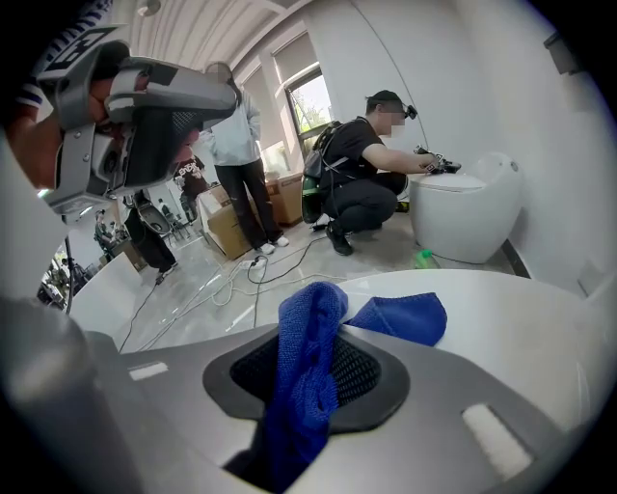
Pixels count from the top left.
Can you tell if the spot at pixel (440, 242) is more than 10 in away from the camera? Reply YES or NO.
YES

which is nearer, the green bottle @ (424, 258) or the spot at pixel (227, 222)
The green bottle @ (424, 258)

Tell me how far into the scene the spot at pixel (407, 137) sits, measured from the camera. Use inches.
Approximately 40.2 in

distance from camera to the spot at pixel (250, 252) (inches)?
Approximately 53.9 in

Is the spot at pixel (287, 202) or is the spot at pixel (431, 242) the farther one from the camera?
The spot at pixel (287, 202)

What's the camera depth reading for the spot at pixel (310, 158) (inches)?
Approximately 36.3 in

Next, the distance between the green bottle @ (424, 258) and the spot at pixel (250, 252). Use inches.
Approximately 53.4 in

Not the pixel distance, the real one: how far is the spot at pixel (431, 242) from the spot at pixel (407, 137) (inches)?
Approximately 42.1 in

